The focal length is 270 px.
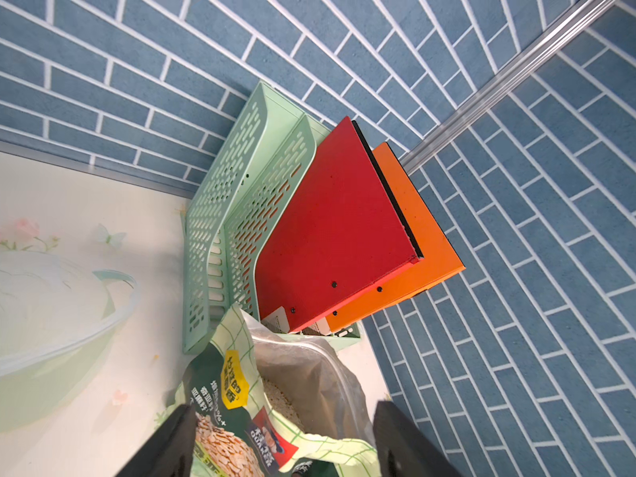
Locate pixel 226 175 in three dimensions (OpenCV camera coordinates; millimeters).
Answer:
(-139, -87, 392)

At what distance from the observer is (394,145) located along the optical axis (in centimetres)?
70.1

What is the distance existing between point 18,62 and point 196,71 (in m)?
0.213

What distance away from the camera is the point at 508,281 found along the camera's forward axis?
597 mm

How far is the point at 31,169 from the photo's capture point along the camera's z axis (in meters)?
0.351

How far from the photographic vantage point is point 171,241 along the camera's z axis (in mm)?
456

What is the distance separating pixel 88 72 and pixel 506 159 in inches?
30.27

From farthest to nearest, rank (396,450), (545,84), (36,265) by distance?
(545,84) > (36,265) > (396,450)

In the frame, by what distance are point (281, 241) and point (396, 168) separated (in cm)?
22.3

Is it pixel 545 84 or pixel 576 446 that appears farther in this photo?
pixel 545 84

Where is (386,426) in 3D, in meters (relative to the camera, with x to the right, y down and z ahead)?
(0.021, 0.054, 0.081)

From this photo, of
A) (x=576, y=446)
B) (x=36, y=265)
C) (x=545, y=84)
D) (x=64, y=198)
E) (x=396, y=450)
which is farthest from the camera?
(x=545, y=84)

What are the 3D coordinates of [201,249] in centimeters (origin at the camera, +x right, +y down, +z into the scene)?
(-18.7, 1.8, 40.3)

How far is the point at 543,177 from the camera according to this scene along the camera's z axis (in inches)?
23.16

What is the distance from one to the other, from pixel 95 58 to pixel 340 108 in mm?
400

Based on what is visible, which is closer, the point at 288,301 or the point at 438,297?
the point at 288,301

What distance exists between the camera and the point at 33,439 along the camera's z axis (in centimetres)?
22.6

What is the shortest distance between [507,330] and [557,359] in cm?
7.9

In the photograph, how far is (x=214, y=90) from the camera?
1.401 ft

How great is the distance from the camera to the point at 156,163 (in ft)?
1.598

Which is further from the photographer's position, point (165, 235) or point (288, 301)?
point (165, 235)

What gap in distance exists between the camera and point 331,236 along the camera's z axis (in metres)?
0.390

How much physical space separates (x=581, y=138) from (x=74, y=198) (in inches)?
34.61
